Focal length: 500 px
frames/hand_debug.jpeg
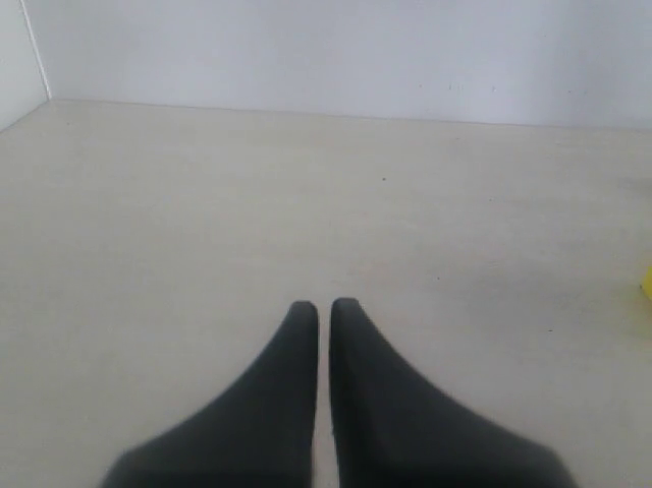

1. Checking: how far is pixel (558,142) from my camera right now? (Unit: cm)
61.9
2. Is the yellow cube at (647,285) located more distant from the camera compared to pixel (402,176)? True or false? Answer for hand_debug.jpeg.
false
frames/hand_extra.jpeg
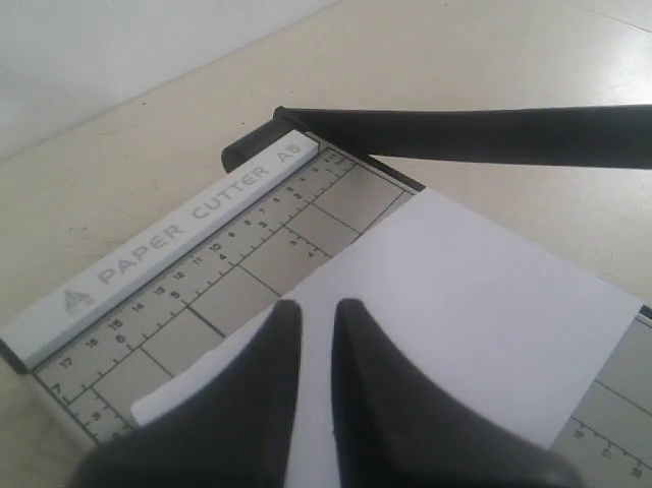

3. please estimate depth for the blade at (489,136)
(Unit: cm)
21.2
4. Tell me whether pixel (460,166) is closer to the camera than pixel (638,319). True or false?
false
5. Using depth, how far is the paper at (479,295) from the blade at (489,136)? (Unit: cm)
6.8
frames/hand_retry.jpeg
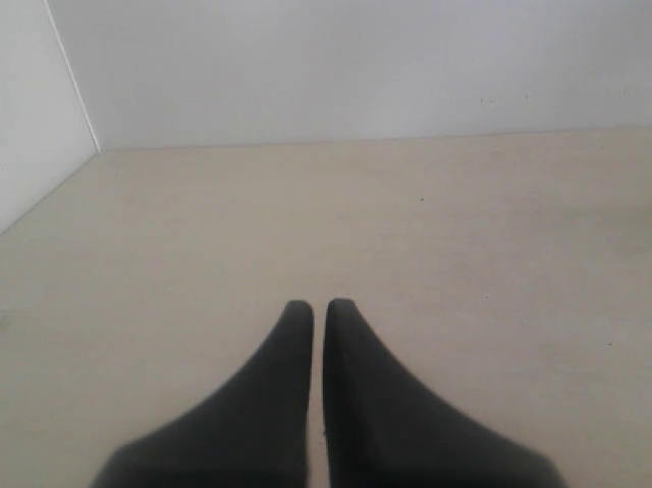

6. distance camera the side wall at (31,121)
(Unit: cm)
58.3
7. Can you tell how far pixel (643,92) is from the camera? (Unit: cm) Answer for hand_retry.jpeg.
60.1
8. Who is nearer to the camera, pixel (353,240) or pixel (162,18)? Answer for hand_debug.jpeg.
pixel (353,240)
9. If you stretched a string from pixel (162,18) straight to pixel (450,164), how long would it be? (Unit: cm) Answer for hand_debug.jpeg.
37.8
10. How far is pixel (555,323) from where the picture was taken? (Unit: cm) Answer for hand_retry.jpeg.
35.4
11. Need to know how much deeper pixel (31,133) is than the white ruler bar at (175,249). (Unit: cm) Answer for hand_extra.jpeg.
10.5
